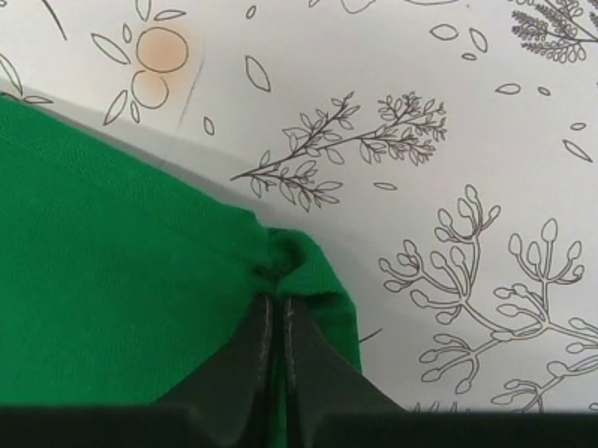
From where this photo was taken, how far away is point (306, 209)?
Close to 15.1 centimetres.

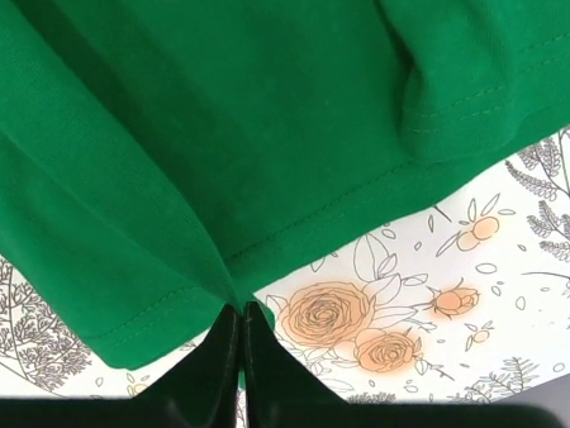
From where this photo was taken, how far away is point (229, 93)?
Close to 14.6 centimetres.

